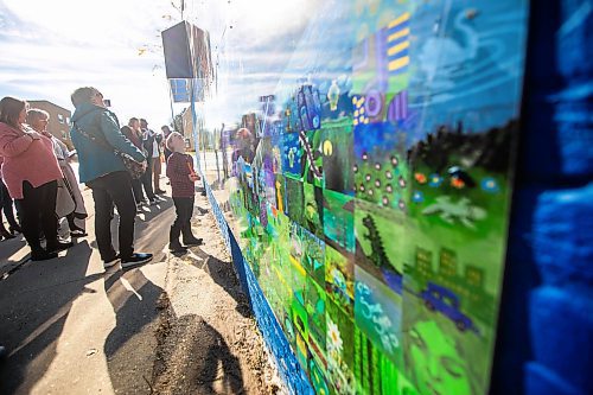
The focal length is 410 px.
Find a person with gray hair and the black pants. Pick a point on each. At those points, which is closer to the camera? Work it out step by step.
Person with gray hair: at (69, 182), depth ~ 475.8 cm
Black pants: at (104, 214), depth ~ 374.4 cm
Comparison: 374.4 < 475.8
Closer: black pants
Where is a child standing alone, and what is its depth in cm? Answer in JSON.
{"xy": [182, 192], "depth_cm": 419.3}
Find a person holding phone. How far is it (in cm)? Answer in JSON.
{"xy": [106, 174], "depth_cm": 353.7}
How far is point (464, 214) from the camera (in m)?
1.098
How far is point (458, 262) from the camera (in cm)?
112.2
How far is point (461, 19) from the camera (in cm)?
107.4
